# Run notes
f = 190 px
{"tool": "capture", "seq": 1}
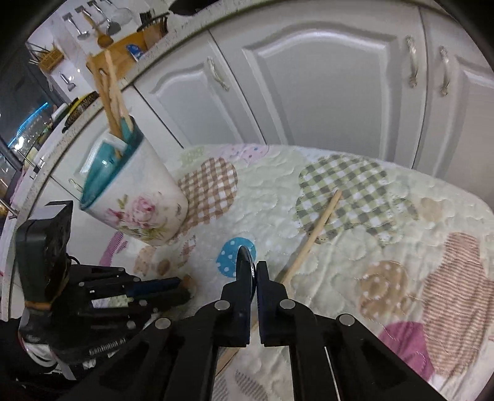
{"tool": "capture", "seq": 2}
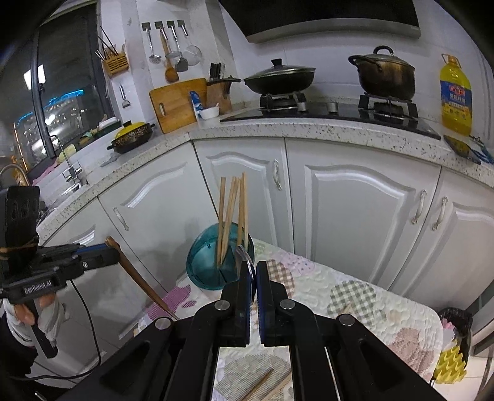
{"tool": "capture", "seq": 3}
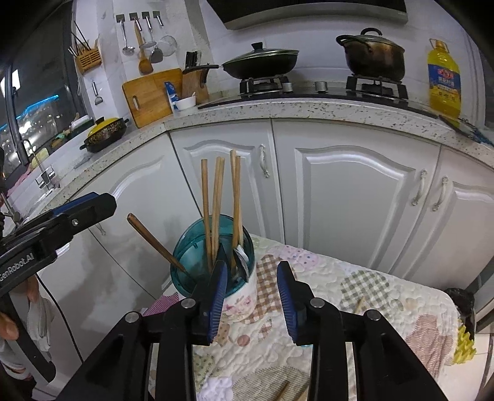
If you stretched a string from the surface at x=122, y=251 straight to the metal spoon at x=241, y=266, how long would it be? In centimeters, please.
Roughly 61.8 centimeters.

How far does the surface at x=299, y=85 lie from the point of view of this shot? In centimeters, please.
Roughly 77.8 centimeters.

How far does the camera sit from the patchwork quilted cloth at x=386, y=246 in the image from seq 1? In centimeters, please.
Roughly 12.8 centimeters.

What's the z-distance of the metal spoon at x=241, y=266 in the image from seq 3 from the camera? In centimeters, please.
Roughly 22.0 centimeters.

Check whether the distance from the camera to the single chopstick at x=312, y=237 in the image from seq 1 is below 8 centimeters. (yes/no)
No.

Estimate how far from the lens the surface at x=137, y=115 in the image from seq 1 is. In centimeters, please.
Roughly 58.5 centimeters.

